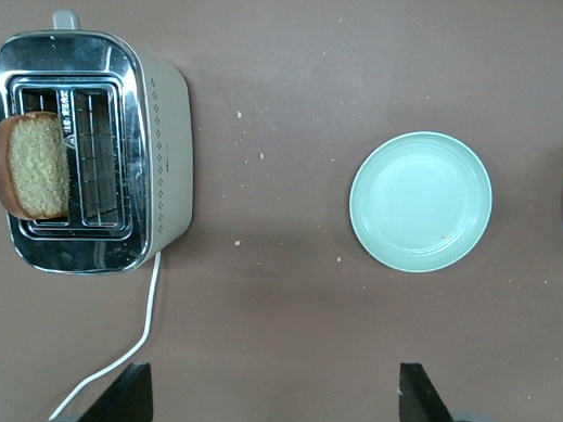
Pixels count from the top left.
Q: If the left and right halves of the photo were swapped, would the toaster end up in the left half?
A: no
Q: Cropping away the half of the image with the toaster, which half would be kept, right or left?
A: right
